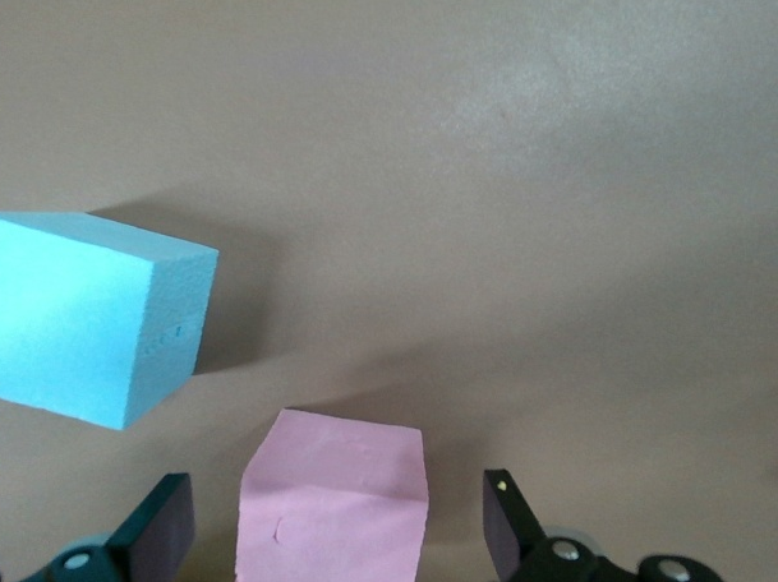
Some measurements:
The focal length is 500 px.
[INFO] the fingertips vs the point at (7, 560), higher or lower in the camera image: higher
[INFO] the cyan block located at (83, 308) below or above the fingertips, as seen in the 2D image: above
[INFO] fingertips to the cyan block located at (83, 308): 9.9cm
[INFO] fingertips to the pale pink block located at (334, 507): 1.0cm
